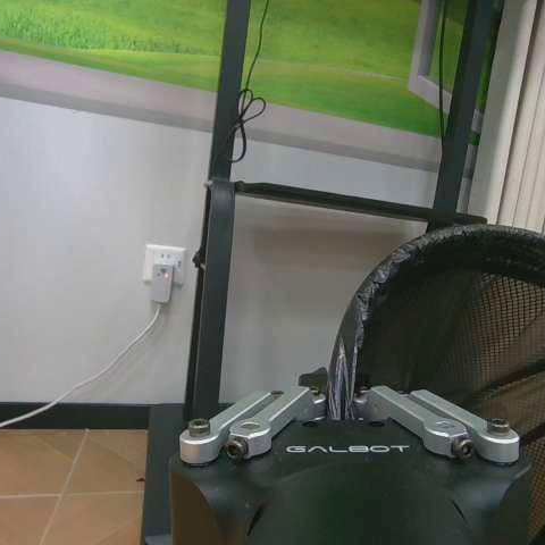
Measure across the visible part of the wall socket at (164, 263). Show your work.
Real size ≈ 8.9 cm
Edge pixels: (143, 262), (185, 265)
Apparent size = √((185 - 143)² + (265 - 262)²) = 42 px
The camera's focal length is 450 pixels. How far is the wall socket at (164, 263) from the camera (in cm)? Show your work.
Depth = focal length · real size / apparent size = 450 · 8.9 / 42 = 95.4 cm
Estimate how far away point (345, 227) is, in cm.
109.5
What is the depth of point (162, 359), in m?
1.036
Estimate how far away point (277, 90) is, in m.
0.995
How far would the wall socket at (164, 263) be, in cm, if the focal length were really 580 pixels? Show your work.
Depth = focal length · real size / apparent size = 580 · 8.9 / 42 = 122.9 cm
